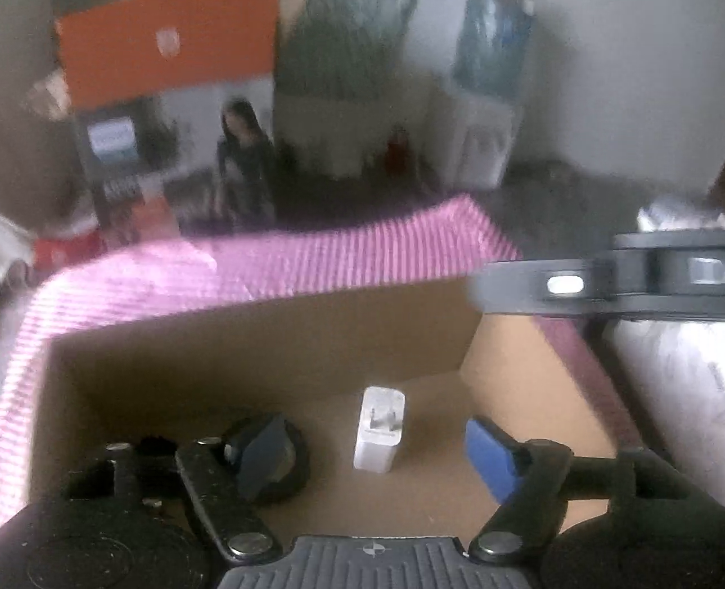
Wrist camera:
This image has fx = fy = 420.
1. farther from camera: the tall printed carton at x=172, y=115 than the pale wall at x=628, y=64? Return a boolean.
False
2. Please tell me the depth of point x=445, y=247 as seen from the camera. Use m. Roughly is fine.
Close to 0.44 metres.
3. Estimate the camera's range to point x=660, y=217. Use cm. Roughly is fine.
Point x=660, y=217 sits about 51 centimetres away.
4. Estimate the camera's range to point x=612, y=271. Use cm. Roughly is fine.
Maybe 8 centimetres.
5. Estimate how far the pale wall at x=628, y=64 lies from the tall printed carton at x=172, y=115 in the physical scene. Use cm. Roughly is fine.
They're about 180 centimetres apart.
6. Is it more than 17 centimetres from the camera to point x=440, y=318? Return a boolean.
True
